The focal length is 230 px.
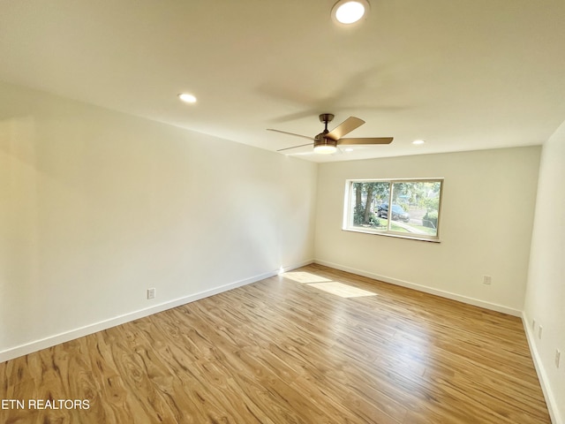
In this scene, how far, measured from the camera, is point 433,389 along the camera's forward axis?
6.09 ft

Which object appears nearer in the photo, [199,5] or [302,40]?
[199,5]

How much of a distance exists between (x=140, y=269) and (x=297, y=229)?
2.92 meters

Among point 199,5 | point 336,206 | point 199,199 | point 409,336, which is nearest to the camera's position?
point 199,5

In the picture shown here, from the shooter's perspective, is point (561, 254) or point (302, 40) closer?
point (302, 40)

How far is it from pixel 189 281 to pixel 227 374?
1.54 meters

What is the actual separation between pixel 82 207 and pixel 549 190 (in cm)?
464

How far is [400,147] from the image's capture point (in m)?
3.40

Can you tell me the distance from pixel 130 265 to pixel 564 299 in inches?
151

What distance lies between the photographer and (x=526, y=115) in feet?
6.68

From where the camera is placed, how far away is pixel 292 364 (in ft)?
6.84

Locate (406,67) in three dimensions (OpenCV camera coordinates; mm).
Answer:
(757, -881, 1431)

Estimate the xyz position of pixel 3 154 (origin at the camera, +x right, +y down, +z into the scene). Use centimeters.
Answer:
(-226, -47, 189)

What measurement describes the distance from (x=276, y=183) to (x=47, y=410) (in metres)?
3.57

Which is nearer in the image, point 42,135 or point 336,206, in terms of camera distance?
point 42,135

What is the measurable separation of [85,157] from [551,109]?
13.5 feet

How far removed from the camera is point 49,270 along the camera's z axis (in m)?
2.15

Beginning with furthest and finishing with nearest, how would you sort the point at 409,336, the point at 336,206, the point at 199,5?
the point at 336,206
the point at 409,336
the point at 199,5

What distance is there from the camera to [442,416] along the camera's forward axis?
64.2 inches

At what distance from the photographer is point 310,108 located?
2.12 metres

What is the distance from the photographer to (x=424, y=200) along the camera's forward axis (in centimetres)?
395

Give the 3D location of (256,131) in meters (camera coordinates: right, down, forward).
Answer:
(-0.32, -1.01, 2.92)

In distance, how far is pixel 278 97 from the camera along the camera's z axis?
192cm
